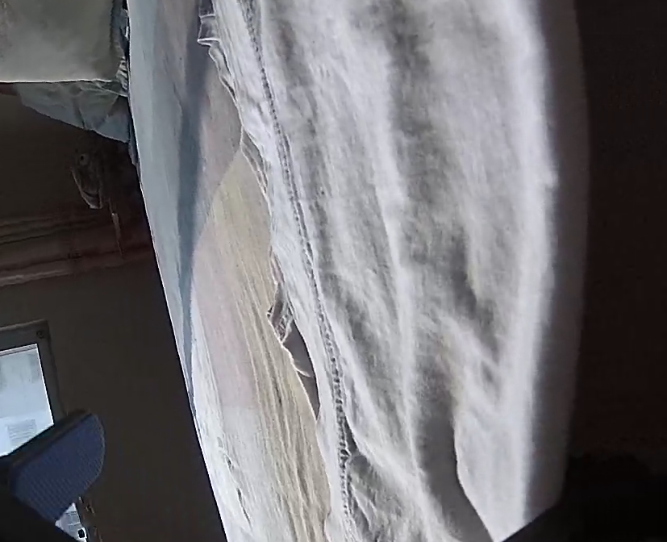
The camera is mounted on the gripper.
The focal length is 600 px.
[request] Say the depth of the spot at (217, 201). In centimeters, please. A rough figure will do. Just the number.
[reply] 46
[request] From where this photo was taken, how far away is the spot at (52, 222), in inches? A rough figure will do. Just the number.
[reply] 87
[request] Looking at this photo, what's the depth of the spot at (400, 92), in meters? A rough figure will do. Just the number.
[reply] 0.17
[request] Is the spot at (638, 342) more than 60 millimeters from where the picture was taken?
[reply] yes
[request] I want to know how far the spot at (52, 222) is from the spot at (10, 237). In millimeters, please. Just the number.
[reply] 185
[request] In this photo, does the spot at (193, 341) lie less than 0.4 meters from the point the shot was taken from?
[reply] no
